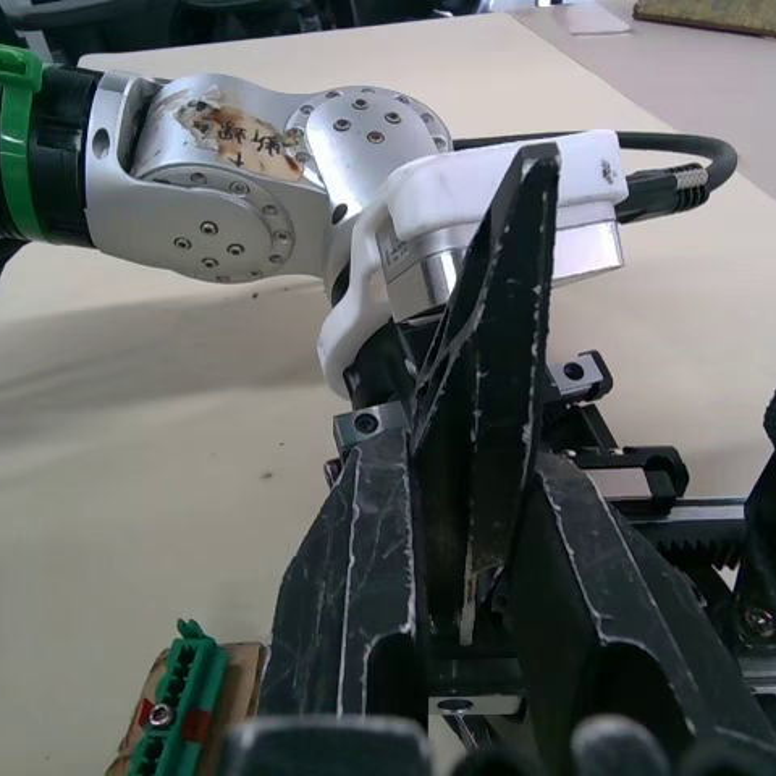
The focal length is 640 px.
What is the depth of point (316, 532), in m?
0.07
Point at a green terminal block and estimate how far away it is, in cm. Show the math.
Position in the image: (178, 720)
Opposite edges: (155, 696), (212, 713)
Apparent size = sqrt((212 - 155)**2 + (713 - 696)**2) = 59 px
Real size ~ 1.3 cm
Distance from the camera = focal length * real size / apparent size = 640 * 1.3 / 59 = 14.1 cm
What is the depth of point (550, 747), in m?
0.07
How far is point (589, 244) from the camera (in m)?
0.12
